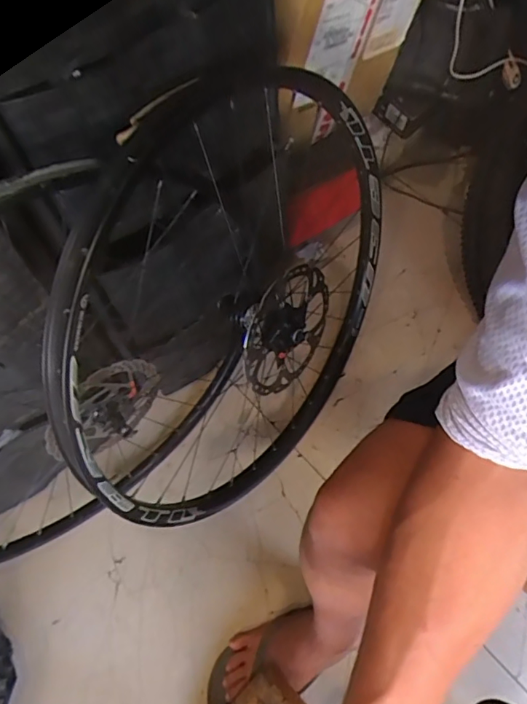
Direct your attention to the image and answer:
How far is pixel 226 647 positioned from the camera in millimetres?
772

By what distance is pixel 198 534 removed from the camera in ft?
2.76

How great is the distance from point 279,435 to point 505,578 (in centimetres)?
60.8

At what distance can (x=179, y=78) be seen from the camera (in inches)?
20.15

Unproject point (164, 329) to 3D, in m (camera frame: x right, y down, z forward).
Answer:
(-0.144, -0.033, 0.743)

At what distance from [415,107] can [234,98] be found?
539 millimetres

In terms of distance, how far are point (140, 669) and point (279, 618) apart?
0.22 m

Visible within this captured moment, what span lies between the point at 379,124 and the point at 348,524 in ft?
2.88

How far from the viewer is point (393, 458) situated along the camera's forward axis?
38.4cm

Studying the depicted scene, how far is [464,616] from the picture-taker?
0.30 meters

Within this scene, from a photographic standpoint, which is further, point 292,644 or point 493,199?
point 493,199

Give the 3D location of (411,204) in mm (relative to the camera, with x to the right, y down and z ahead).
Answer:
(332, -331, 1145)

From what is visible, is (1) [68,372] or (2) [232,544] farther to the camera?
(2) [232,544]

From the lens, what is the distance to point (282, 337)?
643 mm

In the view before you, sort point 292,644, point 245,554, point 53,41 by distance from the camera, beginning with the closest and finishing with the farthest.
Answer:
point 53,41 < point 292,644 < point 245,554

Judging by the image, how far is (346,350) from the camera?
3.038 ft

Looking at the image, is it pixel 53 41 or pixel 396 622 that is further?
pixel 53 41

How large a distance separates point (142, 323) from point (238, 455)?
0.32 m

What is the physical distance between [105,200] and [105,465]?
510mm

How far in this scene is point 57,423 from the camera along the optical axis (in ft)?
1.63

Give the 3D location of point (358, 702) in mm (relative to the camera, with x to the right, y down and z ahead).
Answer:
(57, 209, 305)

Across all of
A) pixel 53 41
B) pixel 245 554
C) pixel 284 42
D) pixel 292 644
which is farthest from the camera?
pixel 245 554

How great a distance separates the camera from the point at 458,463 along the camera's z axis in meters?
0.31
